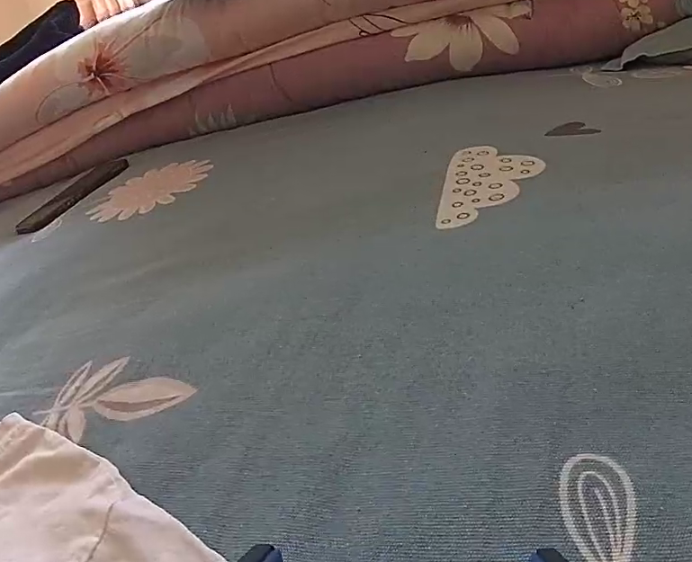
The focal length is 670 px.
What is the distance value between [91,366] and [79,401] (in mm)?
36

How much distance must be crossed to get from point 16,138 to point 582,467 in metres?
0.989

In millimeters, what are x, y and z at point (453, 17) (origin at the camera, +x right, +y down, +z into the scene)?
(116, -312, 737)

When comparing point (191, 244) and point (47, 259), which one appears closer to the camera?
point (191, 244)

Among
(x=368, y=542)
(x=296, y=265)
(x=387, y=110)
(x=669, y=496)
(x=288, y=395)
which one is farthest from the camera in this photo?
(x=387, y=110)

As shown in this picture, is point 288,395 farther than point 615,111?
No

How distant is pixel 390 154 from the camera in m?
0.558

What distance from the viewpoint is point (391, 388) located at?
0.940 feet

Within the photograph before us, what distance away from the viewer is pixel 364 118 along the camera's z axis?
2.299 ft

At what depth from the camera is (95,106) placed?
896mm

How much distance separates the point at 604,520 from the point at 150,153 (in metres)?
0.805

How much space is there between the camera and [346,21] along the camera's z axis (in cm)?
76.8

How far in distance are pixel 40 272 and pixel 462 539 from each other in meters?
0.513

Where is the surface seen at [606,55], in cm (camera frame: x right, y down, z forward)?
(28.4, -26.7, 69.3)

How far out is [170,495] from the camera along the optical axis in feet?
0.880

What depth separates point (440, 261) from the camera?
14.51 inches

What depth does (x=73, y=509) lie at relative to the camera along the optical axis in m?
0.273

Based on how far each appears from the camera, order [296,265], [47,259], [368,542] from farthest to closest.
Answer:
[47,259] > [296,265] > [368,542]

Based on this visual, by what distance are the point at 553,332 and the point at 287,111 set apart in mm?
615

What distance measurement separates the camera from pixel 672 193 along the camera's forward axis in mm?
368

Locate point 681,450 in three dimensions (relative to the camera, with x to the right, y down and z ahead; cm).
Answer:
(11.7, 5.6, 20.8)

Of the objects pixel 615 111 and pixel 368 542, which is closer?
pixel 368 542

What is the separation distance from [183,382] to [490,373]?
0.525 ft
